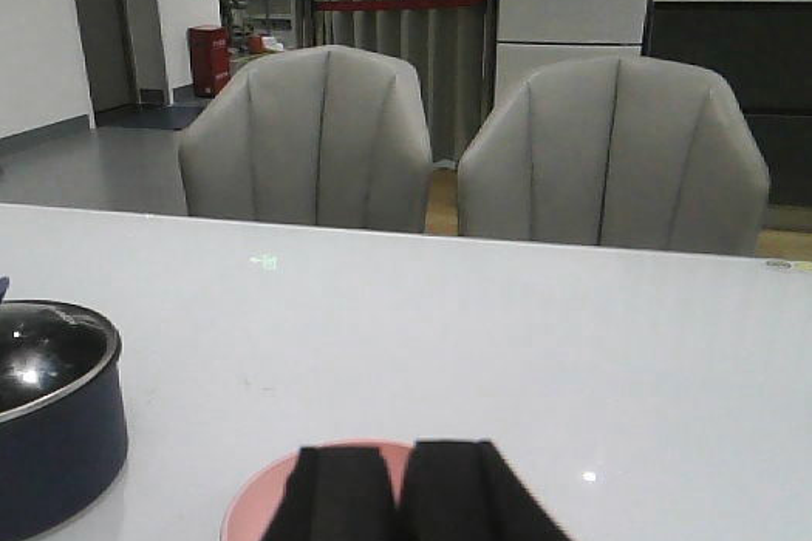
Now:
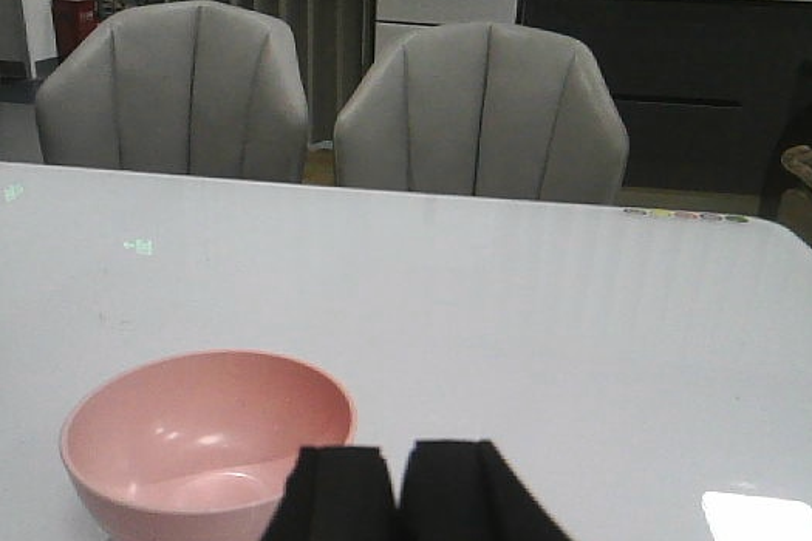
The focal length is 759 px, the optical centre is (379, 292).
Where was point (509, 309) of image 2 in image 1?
[641, 381]
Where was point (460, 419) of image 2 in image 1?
[592, 508]
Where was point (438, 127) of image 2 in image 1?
[563, 164]
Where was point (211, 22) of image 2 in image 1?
[338, 67]
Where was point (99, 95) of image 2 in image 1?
[236, 140]
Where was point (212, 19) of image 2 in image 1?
[340, 64]
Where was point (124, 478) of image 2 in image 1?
out of view
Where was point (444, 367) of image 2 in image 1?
[575, 447]
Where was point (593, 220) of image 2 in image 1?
[730, 275]
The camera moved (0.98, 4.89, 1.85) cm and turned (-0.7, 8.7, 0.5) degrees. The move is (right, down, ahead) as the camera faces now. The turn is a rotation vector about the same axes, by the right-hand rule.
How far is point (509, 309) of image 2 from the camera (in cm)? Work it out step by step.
Same point in image 1: (641, 381)
Lens distortion: small
Corrected for the turn = (641, 381) rotated by (0.7, -8.7, -0.5) degrees = (518, 367)
Disparity in y = 367 - 309 = 58 px
Pixels from centre = 367 - 292 = 75 px
Depth = (focal length × move down - pixels from centre × move ahead) / disparity = (759 × 4.89 - 75 × 1.85) / 58 = (3711.51 - 138.75) / 58 = 3572.76 / 58 = 61.6 cm
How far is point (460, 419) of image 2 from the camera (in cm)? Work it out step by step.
Same point in image 1: (592, 508)
Lens distortion: small
Corrected for the turn = (592, 508) rotated by (0.7, -8.7, -0.5) degrees = (473, 490)
Disparity in y = 490 - 419 = 71 px
Pixels from centre = 490 - 292 = 198 px
Depth = (focal length × move down - pixels from centre × move ahead) / disparity = (759 × 4.89 - 198 × 1.85) / 71 = (3711.51 - 366.3) / 71 = 3345.21 / 71 = 47.1 cm
